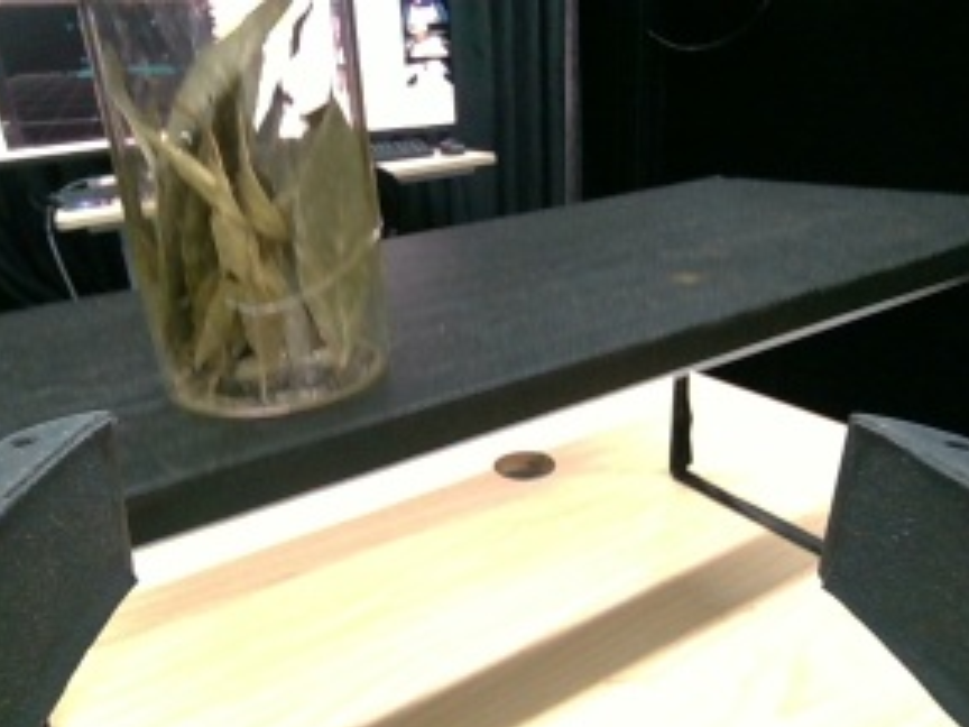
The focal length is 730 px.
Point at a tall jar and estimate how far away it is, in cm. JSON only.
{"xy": [230, 92], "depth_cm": 15.6}
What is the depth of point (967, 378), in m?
1.115
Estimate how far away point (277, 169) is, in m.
0.165
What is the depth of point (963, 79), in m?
1.045
